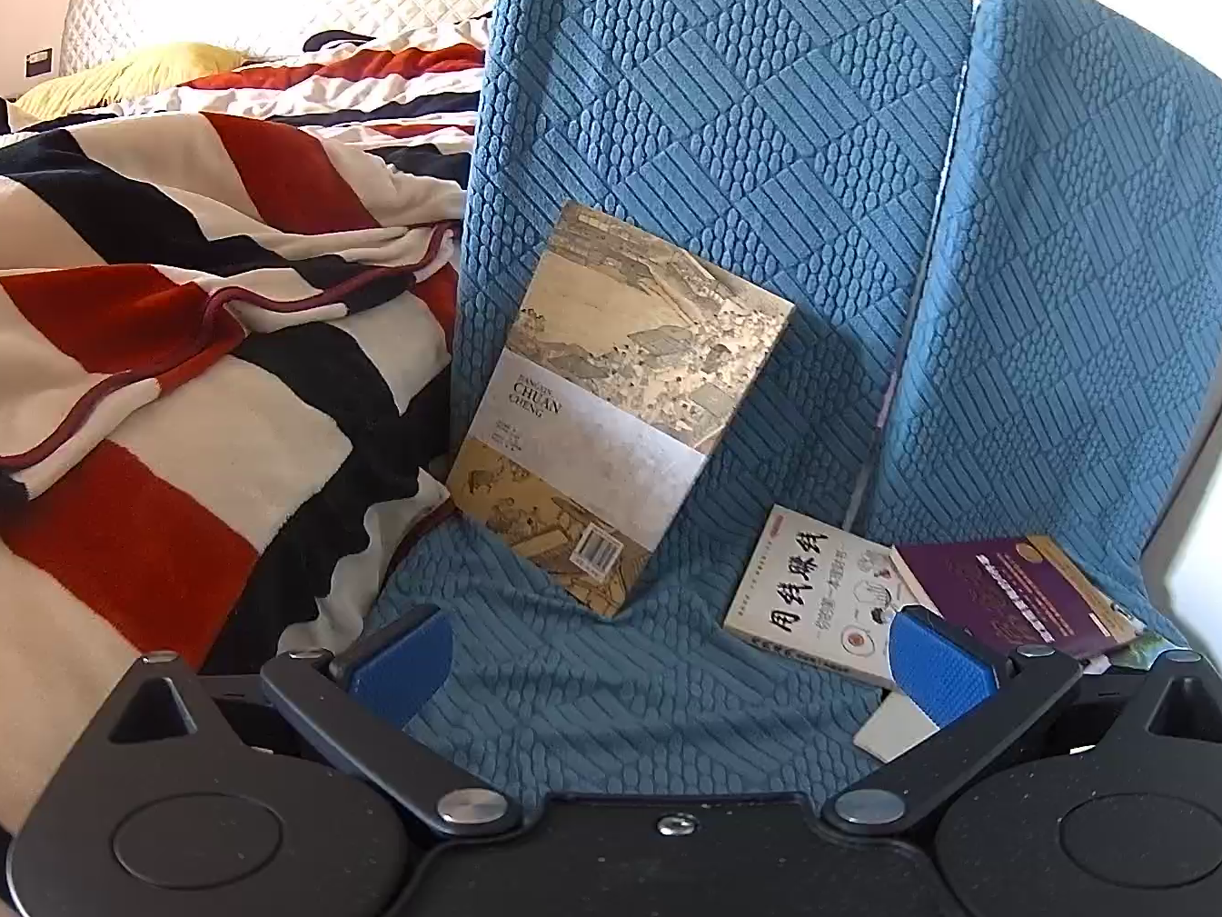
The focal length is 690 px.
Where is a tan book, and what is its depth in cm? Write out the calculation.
Position in the image: (634, 350)
Opposite edges: (528, 559), (682, 250)
Apparent size = √((682 - 528)² + (559 - 250)²) = 345 px
Actual size ≈ 27.4 cm
Depth = focal length · actual size / apparent size = 690 · 27.4 / 345 = 54.8 cm
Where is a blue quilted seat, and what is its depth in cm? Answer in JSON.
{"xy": [725, 67], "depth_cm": 47.1}
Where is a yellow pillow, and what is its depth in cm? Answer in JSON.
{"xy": [155, 67], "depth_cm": 105.9}
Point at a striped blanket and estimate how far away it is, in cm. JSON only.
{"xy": [205, 284], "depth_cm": 36.4}
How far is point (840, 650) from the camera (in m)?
0.48
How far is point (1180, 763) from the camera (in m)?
0.06
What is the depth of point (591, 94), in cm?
48.5
